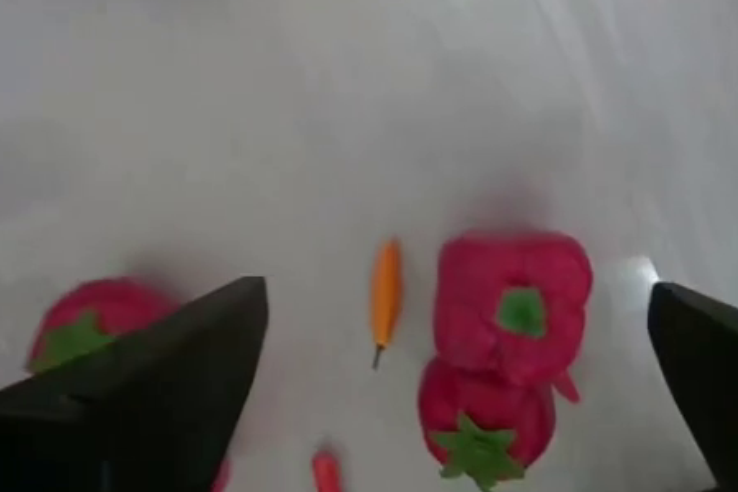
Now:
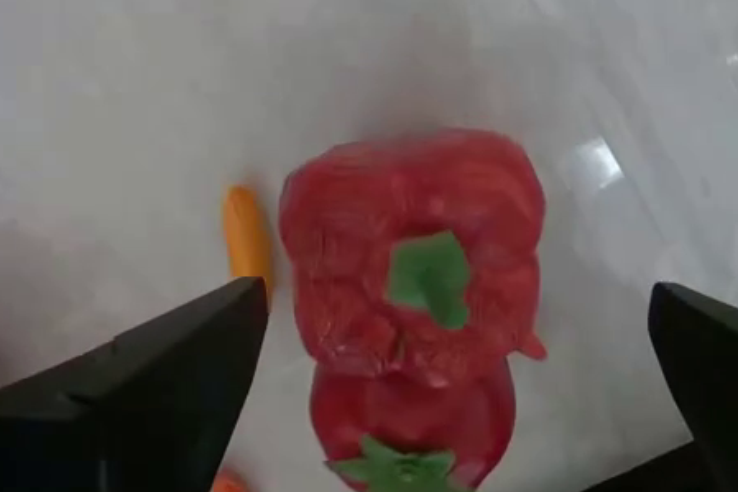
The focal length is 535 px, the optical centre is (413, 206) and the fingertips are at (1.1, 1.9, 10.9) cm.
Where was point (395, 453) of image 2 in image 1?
[477, 428]
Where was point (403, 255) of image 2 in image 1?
[508, 297]
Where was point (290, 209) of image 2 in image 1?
[443, 261]
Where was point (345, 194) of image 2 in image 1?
[479, 257]
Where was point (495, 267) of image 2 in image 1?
[560, 313]
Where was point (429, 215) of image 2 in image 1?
[526, 276]
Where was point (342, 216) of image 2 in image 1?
[475, 269]
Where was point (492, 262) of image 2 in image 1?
[558, 309]
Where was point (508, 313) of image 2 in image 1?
[563, 342]
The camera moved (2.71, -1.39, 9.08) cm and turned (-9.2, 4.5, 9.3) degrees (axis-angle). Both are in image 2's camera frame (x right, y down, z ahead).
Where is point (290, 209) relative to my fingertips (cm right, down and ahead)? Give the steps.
Match in image 1: (443, 261)
Lens distortion: small
Without the rotation = (443, 261) rotated by (9.2, -4.5, -9.3) degrees = (403, 173)
Shift in x = 403 − 290 = 113 px
Pixels from centre = 403 − 413 = -10 px
Depth = (focal length × move right − pixels from centre × move ahead) / shift = (535 × 2.71 − (-10) × 9.08) / 113 = (1449.85 − (-90.8)) / 113 = 1540.65 / 113 = 13.6 cm
Right of the camera = (x − centre x) × depth / focal length = (290 − 413) × 13.6 / 535 = -3.1 cm
Down from the camera = (y − centre y) × depth / focal length = (209 − 206) × 13.6 / 535 = 0.1 cm
From the fingertips = (right, down, depth) − fingertips = (-3.1, 0.1, 13.6) − (1.1, 1.9, 10.9) = (-4.2, -1.8, 2.7) cm
Between the fingers? no
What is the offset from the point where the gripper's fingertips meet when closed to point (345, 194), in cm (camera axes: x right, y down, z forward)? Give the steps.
Match in image 1: (479, 257)
Lens distortion: small
Without the rotation = (479, 257) rotated by (9.2, -4.5, -9.3) degrees = (437, 163)
Shift in x = 437 − 345 = 92 px
Pixels from centre = 437 − 413 = 24 px
Depth = (focal length × move right − pixels from centre × move ahead) / shift = (535 × 2.71 − 24 × 9.08) / 92 = (1449.85 − 217.92) / 92 = 1231.93 / 92 = 13.4 cm
Right of the camera = (x − centre x) × depth / focal length = (345 − 413) × 13.4 / 535 = -1.7 cm
Down from the camera = (y − centre y) × depth / focal length = (194 − 206) × 13.4 / 535 = -0.3 cm
From the fingertips = (right, down, depth) − fingertips = (-1.7, -0.3, 13.4) − (1.1, 1.9, 10.9) = (-2.8, -2.2, 2.5) cm
Between the fingers? no
